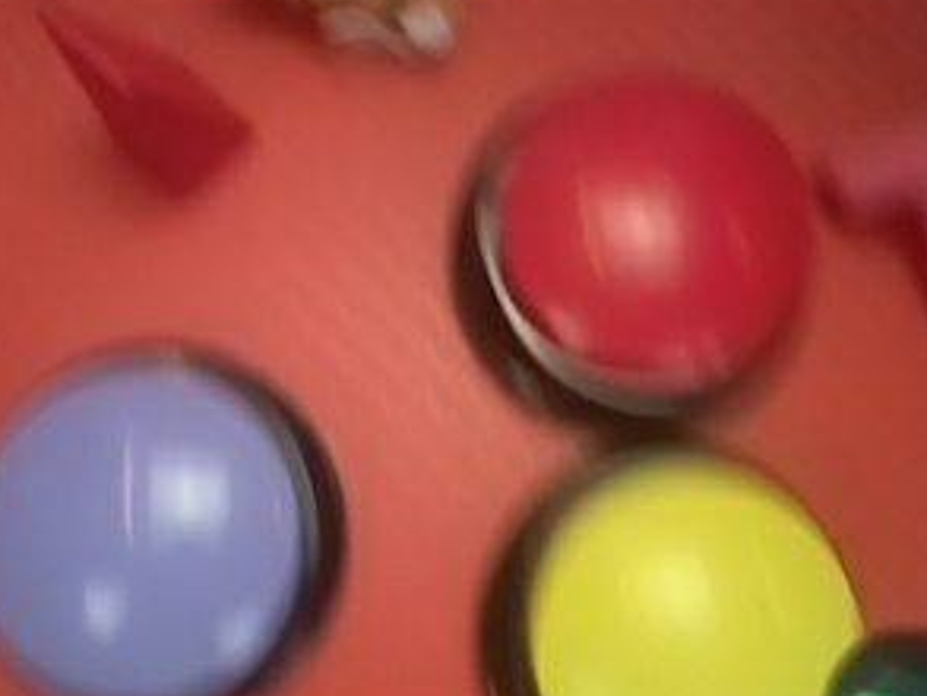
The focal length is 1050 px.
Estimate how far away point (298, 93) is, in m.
0.27
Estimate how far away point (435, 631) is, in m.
0.24
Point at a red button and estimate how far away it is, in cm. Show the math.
Position in the image: (653, 226)
Edge pixels: (504, 169), (800, 288)
Span in pixels = √((800 − 504)² + (288 − 169)²) = 319 px
True span ≈ 7.3 cm
Distance from the camera = focal length × true span / span in pixels = 1050 × 7.3 / 319 = 24.0 cm
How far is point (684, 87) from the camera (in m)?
0.24
